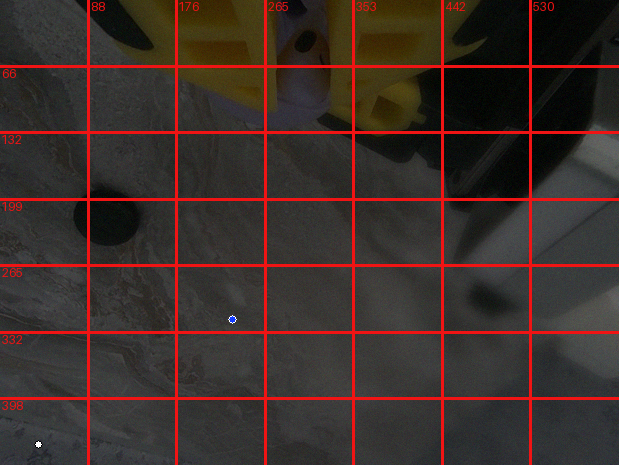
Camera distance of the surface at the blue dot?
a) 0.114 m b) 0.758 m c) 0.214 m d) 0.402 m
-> d
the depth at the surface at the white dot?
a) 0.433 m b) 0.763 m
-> a
